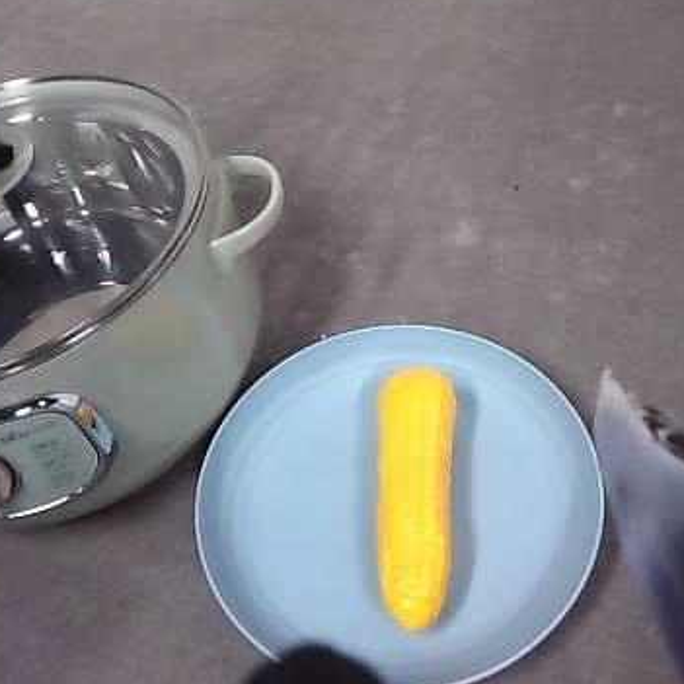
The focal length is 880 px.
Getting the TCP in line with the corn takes 5cm to the right and 18cm down.
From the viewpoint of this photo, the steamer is 44cm away.
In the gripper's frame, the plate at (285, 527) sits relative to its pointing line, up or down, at 22cm down.
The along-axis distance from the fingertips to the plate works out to 25cm.
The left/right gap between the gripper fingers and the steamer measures 5cm to the left.
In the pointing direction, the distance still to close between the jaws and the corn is 23cm.
